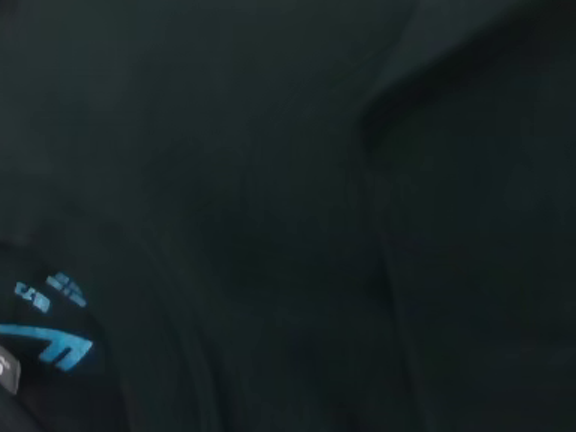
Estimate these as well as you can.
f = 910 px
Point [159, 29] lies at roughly 0.298 m from the camera.
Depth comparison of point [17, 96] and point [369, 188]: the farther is point [17, 96].
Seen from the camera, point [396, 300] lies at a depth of 0.238 m.
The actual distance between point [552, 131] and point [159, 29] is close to 0.135 m.
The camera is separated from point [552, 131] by 0.228 m.
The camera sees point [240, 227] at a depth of 0.266 m.
